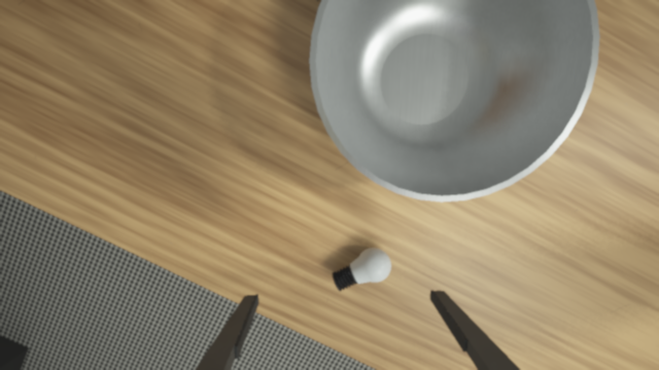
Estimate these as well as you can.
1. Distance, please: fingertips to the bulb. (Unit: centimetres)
3.9
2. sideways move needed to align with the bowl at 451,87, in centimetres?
right by 7.0
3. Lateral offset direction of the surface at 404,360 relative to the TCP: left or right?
right
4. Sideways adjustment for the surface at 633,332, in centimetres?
right by 21.6
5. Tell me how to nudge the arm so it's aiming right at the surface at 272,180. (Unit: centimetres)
left by 4.6 and up by 5.1
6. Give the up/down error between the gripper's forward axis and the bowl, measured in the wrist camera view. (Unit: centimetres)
up by 11.1
